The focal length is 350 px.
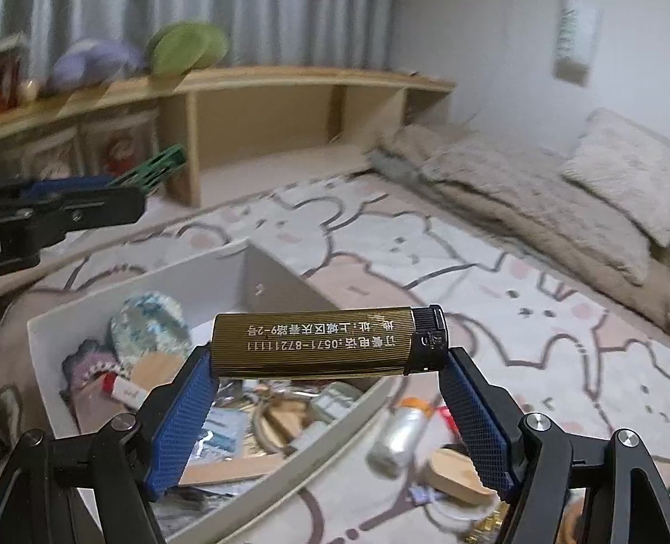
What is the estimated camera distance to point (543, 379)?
0.45 metres

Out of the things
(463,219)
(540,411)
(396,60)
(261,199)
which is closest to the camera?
(540,411)

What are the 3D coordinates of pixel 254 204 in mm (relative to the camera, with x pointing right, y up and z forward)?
(-176, 147, 737)

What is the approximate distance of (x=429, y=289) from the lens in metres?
0.61

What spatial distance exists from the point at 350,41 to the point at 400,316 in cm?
129.3

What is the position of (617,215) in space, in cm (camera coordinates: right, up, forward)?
(74.9, 14.1, 68.7)

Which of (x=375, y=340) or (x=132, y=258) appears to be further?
(x=132, y=258)

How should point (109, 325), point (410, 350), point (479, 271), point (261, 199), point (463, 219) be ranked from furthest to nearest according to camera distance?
1. point (463, 219)
2. point (261, 199)
3. point (479, 271)
4. point (109, 325)
5. point (410, 350)

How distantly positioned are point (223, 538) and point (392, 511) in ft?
0.55

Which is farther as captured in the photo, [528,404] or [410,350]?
[528,404]

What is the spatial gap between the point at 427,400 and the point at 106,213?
417mm

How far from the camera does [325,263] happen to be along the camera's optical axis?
2.087ft

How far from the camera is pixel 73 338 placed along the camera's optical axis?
299 mm

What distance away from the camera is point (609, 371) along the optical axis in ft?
1.47

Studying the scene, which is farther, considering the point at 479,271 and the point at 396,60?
the point at 396,60

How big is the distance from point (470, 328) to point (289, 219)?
425mm

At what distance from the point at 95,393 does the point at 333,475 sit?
0.27 meters

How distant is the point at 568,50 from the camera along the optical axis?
0.73 meters

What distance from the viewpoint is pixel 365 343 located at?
10.5 cm

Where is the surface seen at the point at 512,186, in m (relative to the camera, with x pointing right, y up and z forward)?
(0.447, 0.213, 0.775)

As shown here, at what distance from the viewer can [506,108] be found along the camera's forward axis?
41.57 inches

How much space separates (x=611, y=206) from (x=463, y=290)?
548 millimetres

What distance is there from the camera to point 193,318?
0.44 meters
